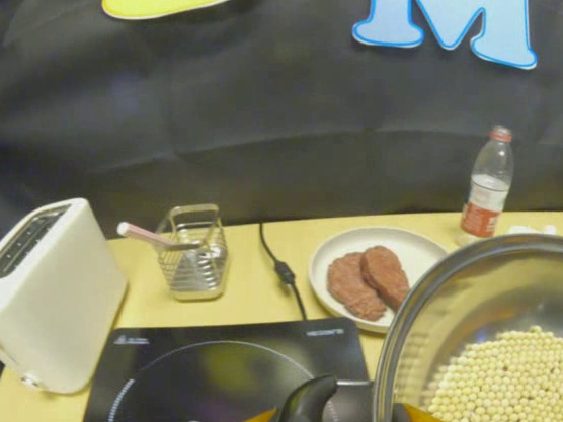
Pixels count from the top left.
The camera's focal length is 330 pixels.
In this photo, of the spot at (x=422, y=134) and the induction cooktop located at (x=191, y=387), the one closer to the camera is the induction cooktop located at (x=191, y=387).
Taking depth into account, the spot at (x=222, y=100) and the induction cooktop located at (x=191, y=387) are 17.7 inches apart.
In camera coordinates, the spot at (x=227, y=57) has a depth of 17.9 inches.
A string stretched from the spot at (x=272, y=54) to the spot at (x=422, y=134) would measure 11.8 inches.
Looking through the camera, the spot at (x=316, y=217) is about 23.9 inches away.
